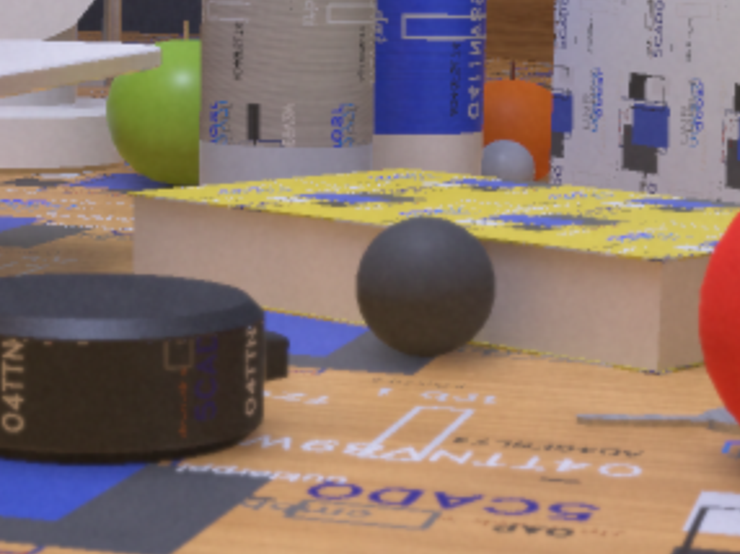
Q: Find the depth of the ball at (425, 286).
A: Approximately 65.9 centimetres.
Q: What is the depth value of the can at (94, 368)?
A: The can at (94, 368) sits about 51.9 centimetres away.
Q: Report the point-to-point distance between the can at (94, 368) and the ball at (425, 286).
A: Looks like 16.2 centimetres.
Q: Let me know whether the spot at pixel (692, 534) is farther from the camera than 40 centimetres. Reply YES or NO.
A: YES
Q: What's the depth to the spot at pixel (371, 412)?
A: I'd say 59.6 centimetres.
Q: How far is the spot at pixel (58, 337) to the spot at pixel (3, 552)?
A: They're about 8.0 centimetres apart.
Q: How far is the spot at pixel (508, 182) located from the spot at pixel (686, 278)?
A: Straight line: 21.0 centimetres.
Q: the depth at the spot at pixel (454, 234)?
A: 66.8 centimetres from the camera.
